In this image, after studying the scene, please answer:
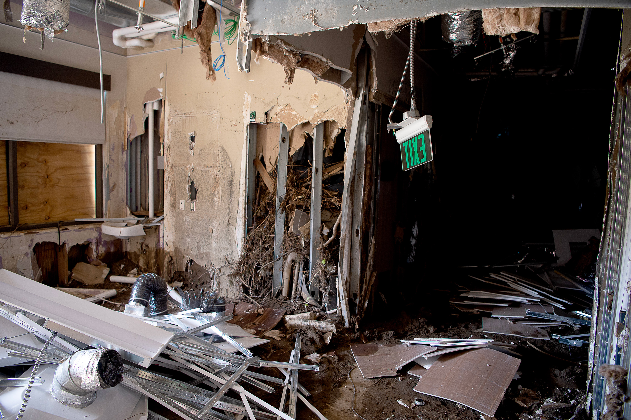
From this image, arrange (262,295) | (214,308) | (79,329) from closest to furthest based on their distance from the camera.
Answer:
(79,329) → (214,308) → (262,295)

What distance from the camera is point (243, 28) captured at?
2385 millimetres

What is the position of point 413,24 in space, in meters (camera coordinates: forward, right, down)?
(2.40, 0.62, -1.18)

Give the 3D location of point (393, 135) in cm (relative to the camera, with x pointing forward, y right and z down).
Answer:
(410, 85, -81)

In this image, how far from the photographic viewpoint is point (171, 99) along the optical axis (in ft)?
17.3

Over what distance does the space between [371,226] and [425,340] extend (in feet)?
3.89

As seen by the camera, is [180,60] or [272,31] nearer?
[272,31]

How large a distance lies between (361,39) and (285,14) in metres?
1.36

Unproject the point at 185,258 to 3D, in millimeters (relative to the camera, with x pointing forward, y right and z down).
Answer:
(5293, -1825, 676)

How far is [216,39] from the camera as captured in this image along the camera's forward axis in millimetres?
4758

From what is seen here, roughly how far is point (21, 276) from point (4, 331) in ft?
1.48

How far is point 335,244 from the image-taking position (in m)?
4.16

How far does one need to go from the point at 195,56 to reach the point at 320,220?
2.81m

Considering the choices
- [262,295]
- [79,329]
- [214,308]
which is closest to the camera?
[79,329]

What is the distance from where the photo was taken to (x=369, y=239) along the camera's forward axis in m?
3.86

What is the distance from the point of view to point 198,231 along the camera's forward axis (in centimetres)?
512

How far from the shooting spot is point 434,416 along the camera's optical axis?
2.52 metres

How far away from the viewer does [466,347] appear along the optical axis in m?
3.02

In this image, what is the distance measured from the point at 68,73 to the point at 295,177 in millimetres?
3504

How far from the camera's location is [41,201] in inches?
203

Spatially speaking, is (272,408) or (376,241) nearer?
(272,408)

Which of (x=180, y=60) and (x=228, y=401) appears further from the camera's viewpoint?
(x=180, y=60)

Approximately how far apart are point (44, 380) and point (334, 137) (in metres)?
3.21
